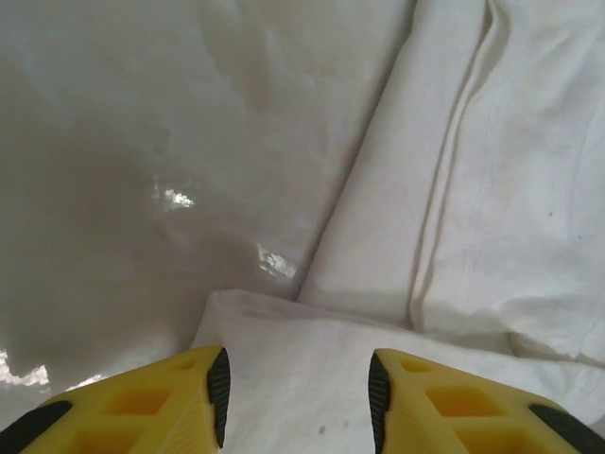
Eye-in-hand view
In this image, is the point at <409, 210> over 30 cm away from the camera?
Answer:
no
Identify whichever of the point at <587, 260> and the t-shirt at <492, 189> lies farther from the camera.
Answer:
The point at <587, 260> is further.
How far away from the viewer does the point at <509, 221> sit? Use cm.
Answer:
That's 16.3 cm.
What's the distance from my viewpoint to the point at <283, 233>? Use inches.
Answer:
Approximately 4.5 in.
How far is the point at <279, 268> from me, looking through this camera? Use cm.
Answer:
Roughly 11.5 cm from the viewpoint.
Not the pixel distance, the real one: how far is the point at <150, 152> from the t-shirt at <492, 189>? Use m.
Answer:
Around 0.132 m.
